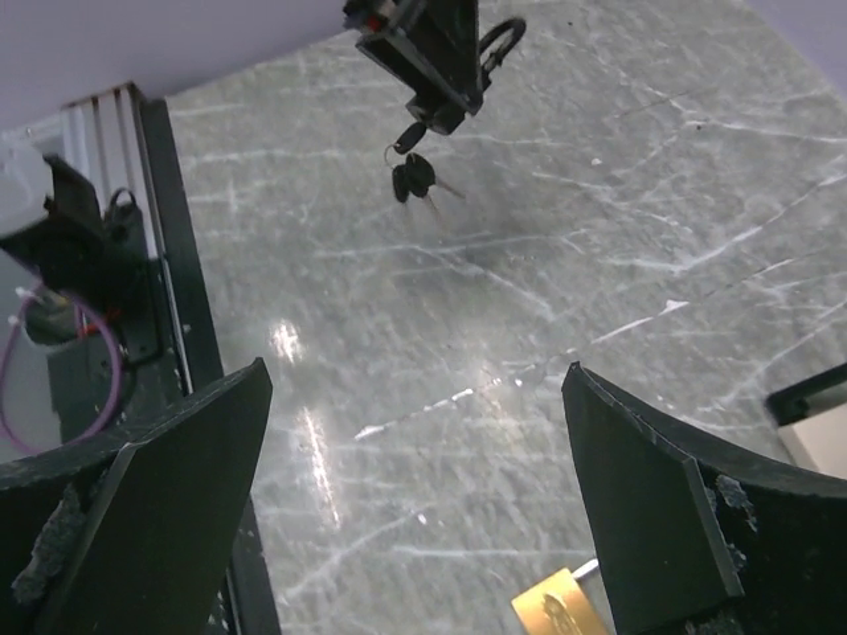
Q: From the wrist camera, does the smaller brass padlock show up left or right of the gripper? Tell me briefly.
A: From what I can see, right.
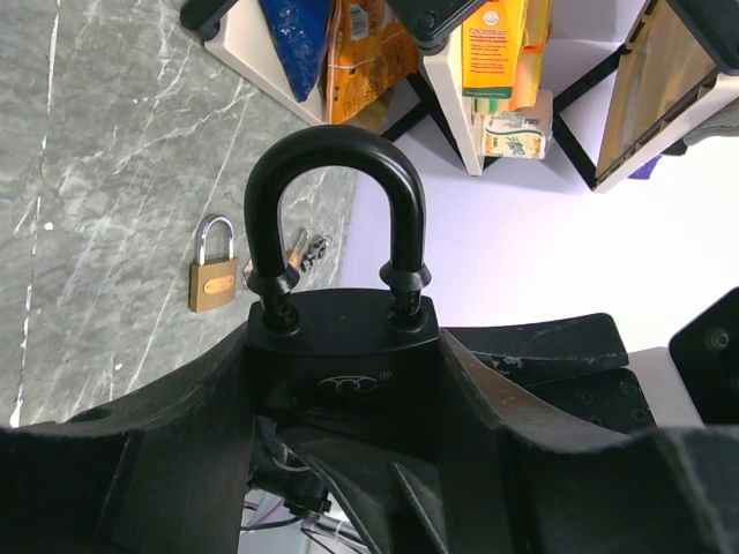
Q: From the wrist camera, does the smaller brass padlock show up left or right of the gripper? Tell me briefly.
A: From what I can see, left.
